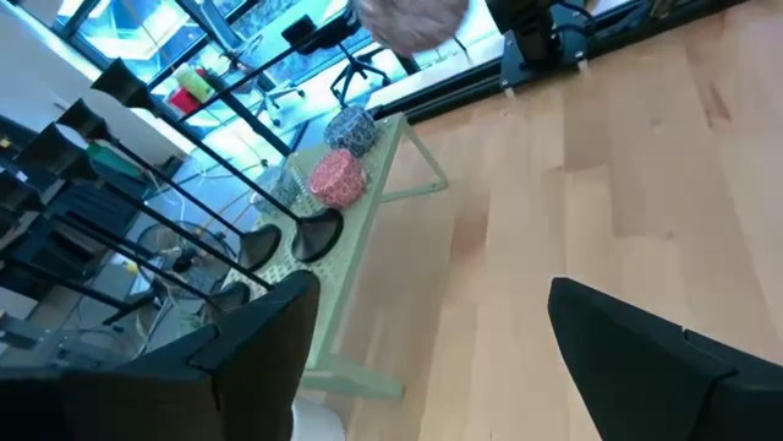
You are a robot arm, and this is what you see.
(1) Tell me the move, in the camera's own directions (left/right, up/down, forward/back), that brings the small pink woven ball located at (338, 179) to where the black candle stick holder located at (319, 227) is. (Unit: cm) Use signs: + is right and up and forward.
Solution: (-2.1, -5.0, 1.1)
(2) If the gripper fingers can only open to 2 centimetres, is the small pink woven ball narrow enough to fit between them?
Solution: no
